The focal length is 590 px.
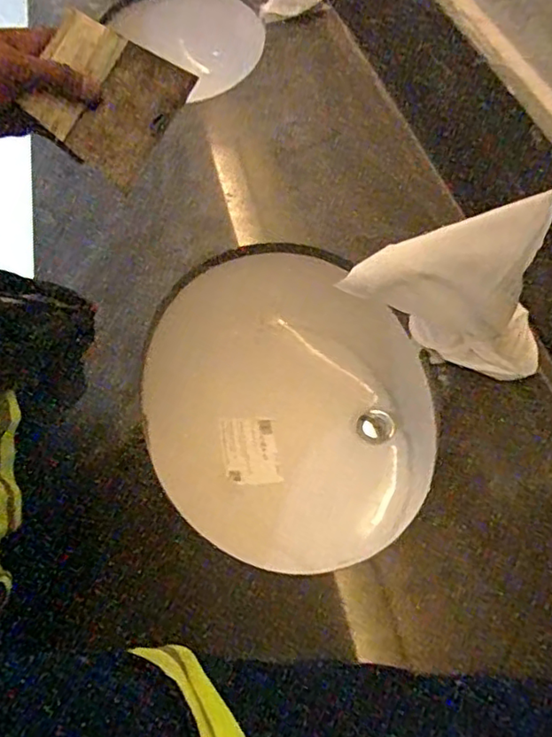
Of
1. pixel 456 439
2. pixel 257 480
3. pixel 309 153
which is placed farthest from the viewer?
pixel 309 153

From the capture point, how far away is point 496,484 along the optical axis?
0.611 meters

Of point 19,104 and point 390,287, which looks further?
point 390,287

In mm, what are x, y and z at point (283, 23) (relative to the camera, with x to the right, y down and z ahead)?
(15, -643, 1097)

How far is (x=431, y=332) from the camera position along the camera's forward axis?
26.61 inches

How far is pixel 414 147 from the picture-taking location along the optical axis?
0.911 meters

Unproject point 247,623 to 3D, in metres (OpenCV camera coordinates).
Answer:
(-0.023, 0.209, 0.488)

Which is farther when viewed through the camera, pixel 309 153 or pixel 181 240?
pixel 309 153

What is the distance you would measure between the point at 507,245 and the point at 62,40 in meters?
0.412

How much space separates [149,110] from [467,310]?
13.68 inches

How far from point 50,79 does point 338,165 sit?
589 millimetres

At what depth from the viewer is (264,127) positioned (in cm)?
98.5

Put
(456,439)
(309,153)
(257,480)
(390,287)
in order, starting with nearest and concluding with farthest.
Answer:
(390,287) → (456,439) → (257,480) → (309,153)

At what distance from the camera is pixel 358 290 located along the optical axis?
1.859ft

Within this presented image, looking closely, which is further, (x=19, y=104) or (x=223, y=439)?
(x=223, y=439)

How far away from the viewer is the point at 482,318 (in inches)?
24.04

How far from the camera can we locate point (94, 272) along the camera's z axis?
82.2 cm

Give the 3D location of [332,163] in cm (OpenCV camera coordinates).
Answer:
(9.0, -32.5, 93.7)

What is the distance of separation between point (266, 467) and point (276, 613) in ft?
0.999

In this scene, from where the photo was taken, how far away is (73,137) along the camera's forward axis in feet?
1.400

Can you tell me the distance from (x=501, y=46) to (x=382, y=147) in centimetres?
29.1

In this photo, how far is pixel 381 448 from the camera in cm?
84.8

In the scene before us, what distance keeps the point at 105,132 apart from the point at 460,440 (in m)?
0.462
